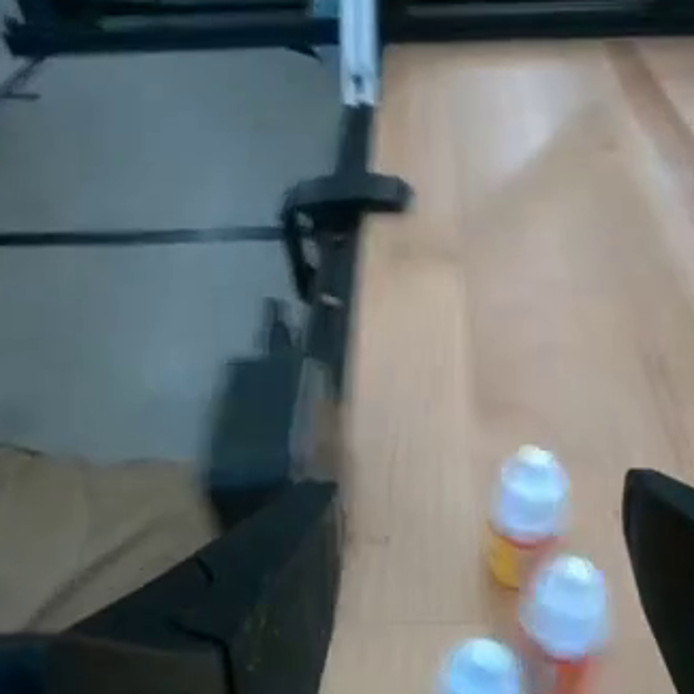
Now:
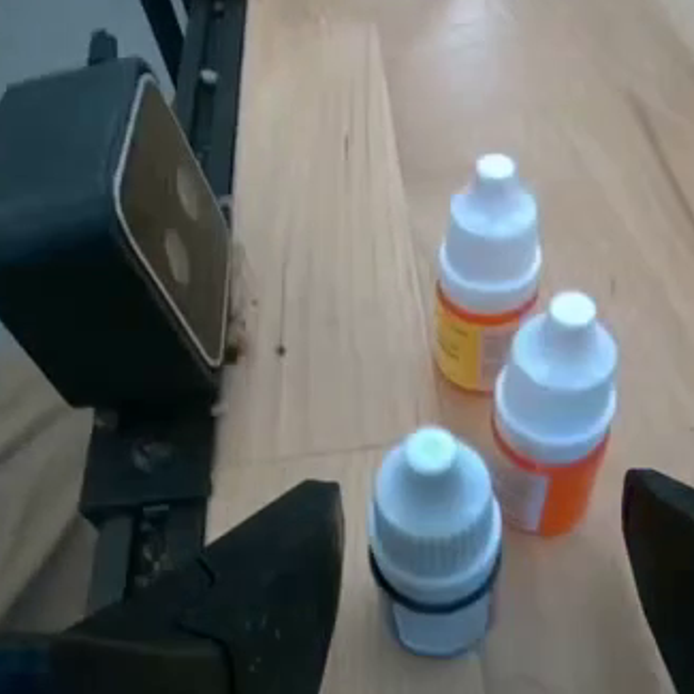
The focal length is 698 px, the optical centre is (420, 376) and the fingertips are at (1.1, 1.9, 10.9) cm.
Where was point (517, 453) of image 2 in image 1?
[536, 648]
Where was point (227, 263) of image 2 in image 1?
[348, 472]
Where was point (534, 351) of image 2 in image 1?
[551, 589]
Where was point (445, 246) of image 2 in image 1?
[496, 496]
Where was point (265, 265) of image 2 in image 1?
[372, 467]
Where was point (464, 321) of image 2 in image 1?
[505, 541]
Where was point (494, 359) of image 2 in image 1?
[525, 568]
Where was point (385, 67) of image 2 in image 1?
[468, 309]
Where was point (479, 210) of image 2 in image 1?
[522, 481]
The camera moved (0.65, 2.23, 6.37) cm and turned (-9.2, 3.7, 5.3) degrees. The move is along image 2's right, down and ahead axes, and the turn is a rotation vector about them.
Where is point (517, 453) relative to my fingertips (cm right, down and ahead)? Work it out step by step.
Match in image 1: (536, 648)
Lens distortion: small
Corrected for the turn = (536, 648) rotated by (9.2, -3.7, -5.3) degrees = (504, 515)
Disparity in y = 515 − 453 = 62 px
Pixels from centre = 515 − 376 = 139 px
Depth = (focal length × move down − pixels from centre × move ahead) ÷ disparity = (698 × 2.23 − 139 × 6.37) ÷ 62 = (1556.54 − 885.43) ÷ 62 = 671.11 ÷ 62 = 10.8 cm
Right of the camera = (x − centre x) × depth ÷ focal length = (517 − 420) × 10.8 ÷ 698 = 1.5 cm
Down from the camera = (y − centre y) × depth ÷ focal length = (453 − 376) × 10.8 ÷ 698 = 1.2 cm
From the fingertips = (right, down, depth) − fingertips = (1.5, 1.2, 10.8) − (1.1, 1.9, 10.9) = (0.4, -0.7, -0.1) cm
Would the fingertips close on that exact spot? yes
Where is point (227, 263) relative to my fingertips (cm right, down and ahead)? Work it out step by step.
Match in image 1: (348, 472)
Lens distortion: small
Corrected for the turn = (348, 472) rotated by (9.2, -3.7, -5.3) degrees = (307, 368)
Disparity in y = 368 − 263 = 105 px
Pixels from centre = 368 − 376 = -8 px
Depth = (focal length × move down − pixels from centre × move ahead) ÷ disparity = (698 × 2.23 − (-8) × 6.37) ÷ 105 = (1556.54 − (-50.96)) ÷ 105 = 1607.5 ÷ 105 = 15.3 cm
Right of the camera = (x − centre x) × depth ÷ focal length = (227 − 420) × 15.3 ÷ 698 = -4.2 cm
Down from the camera = (y − centre y) × depth ÷ focal length = (263 − 376) × 15.3 ÷ 698 = -2.5 cm
From the fingertips = (right, down, depth) − fingertips = (-4.2, -2.5, 15.3) − (1.1, 1.9, 10.9) = (-5.3, -4.4, 4.4) cm
Would the fingertips close on that exact spot? no
